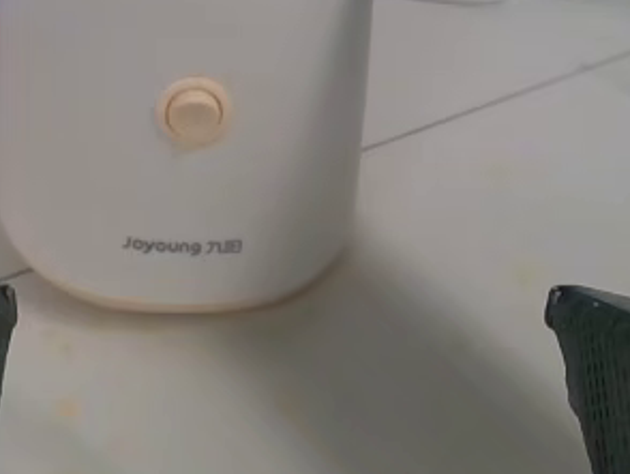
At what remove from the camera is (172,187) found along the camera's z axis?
263mm

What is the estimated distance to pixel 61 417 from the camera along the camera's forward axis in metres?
0.25

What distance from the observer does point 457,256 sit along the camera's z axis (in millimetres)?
336

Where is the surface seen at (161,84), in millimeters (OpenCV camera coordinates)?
(-45, -45, 245)

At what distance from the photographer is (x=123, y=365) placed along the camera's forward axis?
26.8cm

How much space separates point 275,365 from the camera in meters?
0.28

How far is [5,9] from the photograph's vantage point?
259mm

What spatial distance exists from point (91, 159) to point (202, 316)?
6.8cm

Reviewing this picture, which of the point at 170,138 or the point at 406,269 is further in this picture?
the point at 406,269

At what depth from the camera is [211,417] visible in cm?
25.5

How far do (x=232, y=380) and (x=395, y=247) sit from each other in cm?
9.8

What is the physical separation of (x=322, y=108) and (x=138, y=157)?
60 millimetres

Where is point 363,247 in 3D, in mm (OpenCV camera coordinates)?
(18, 4, 333)

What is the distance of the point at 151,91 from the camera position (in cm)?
24.6

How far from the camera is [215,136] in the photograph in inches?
10.03

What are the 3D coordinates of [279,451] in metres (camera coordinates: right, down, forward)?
(-0.011, 0.063, 0.248)

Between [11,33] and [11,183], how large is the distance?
55 mm

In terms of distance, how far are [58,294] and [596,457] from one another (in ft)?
0.76

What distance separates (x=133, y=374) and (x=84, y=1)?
116mm
